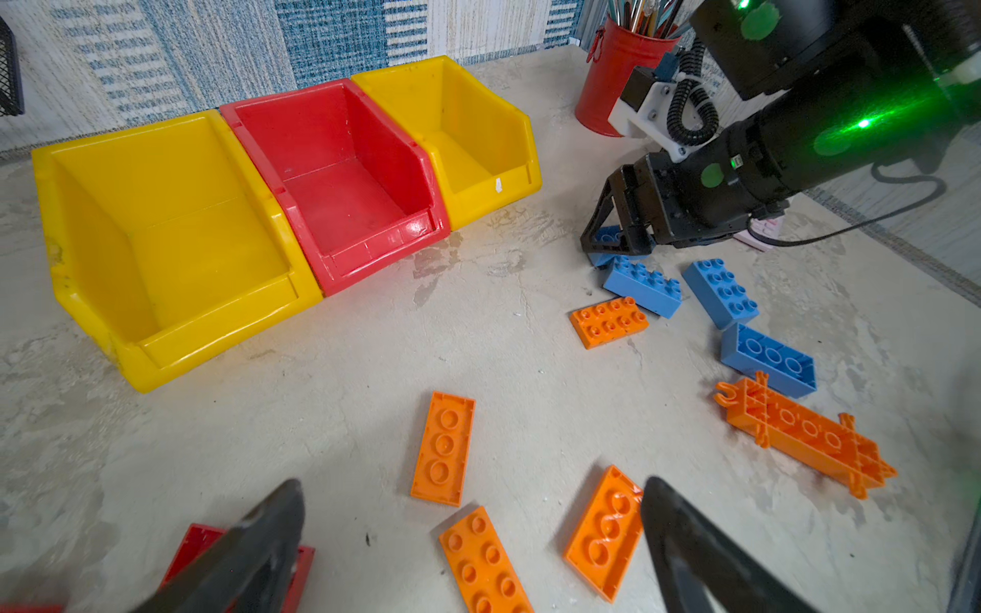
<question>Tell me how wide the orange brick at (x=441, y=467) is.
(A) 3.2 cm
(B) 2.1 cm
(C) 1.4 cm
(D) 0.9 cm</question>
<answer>(A)</answer>
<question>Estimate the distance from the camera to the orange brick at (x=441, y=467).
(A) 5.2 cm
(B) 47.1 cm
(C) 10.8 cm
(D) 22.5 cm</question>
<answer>(D)</answer>
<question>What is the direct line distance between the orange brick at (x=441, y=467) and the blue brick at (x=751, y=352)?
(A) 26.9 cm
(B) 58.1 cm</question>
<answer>(A)</answer>
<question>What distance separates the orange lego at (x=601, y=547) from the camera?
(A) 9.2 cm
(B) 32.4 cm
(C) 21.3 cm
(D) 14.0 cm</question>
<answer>(C)</answer>
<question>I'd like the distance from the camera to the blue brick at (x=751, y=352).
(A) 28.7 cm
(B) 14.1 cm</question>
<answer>(A)</answer>
